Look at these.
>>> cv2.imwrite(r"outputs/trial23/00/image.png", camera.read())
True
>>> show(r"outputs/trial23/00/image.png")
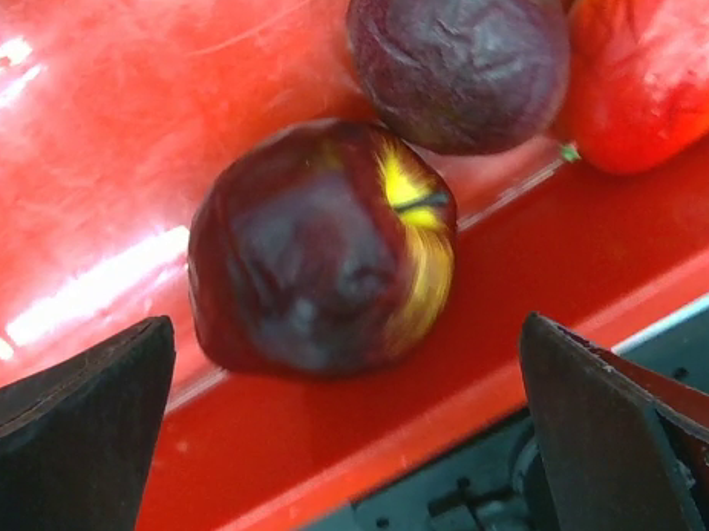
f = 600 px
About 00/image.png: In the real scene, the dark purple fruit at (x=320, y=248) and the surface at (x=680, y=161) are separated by 11.3 centimetres, point to point.
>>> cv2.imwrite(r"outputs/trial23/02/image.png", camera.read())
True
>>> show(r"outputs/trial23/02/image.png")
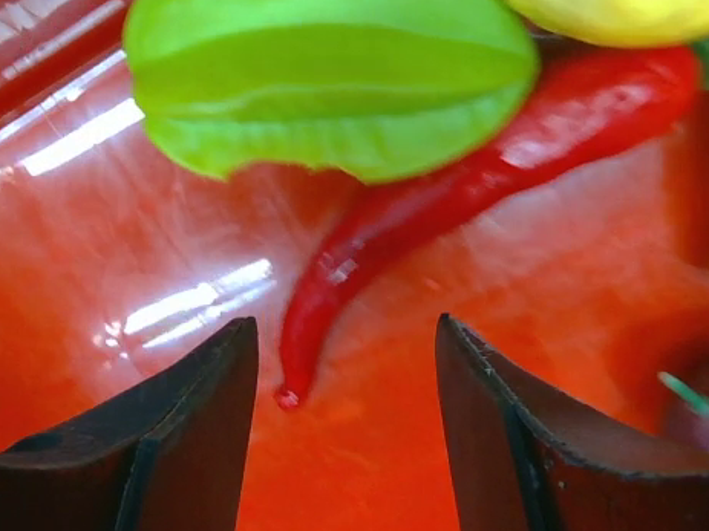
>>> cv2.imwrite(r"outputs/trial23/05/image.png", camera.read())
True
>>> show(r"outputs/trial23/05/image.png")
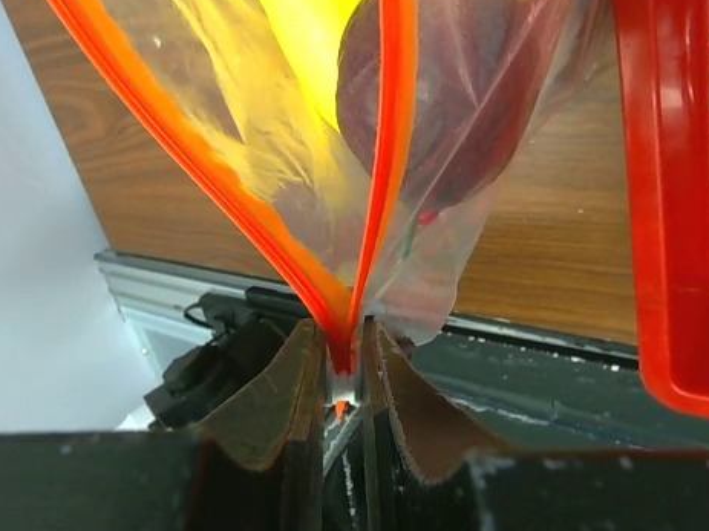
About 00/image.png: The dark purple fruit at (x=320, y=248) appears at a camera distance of 14.0 centimetres.
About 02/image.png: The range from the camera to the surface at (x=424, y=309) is 20.3 centimetres.
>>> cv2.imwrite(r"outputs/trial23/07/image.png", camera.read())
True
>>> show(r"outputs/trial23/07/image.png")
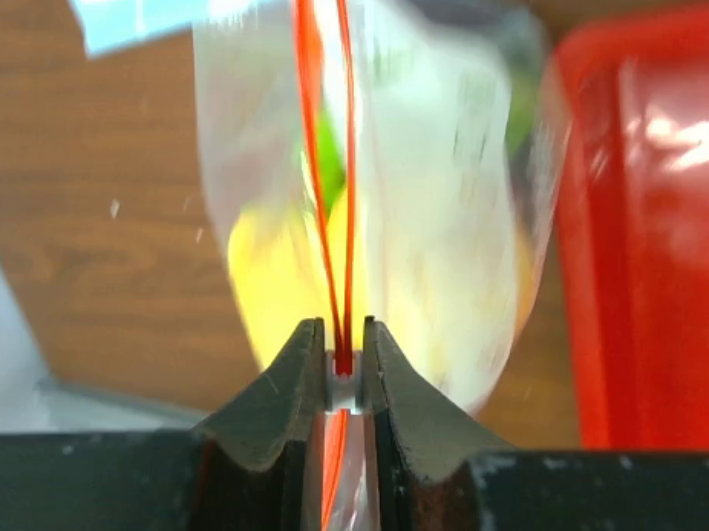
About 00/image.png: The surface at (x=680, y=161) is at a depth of 17.6 centimetres.
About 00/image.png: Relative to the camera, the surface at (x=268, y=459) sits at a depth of 18.5 centimetres.
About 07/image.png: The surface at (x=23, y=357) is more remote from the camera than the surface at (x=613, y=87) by 41.0 centimetres.
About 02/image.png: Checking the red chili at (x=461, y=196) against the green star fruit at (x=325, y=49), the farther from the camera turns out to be the red chili.
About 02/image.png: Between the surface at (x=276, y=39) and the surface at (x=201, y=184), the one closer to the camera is the surface at (x=276, y=39).
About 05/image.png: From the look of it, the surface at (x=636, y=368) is 36.9 centimetres from the camera.
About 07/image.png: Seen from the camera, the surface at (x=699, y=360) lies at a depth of 32.0 centimetres.
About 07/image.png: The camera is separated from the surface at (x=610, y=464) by 3.3 centimetres.
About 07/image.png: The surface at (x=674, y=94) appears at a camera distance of 26.5 centimetres.
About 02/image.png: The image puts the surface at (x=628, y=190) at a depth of 18.6 centimetres.
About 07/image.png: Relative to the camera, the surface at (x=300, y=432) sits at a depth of 8.0 centimetres.
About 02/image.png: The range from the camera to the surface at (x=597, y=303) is 20.1 centimetres.
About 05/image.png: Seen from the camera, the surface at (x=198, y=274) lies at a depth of 61.6 centimetres.
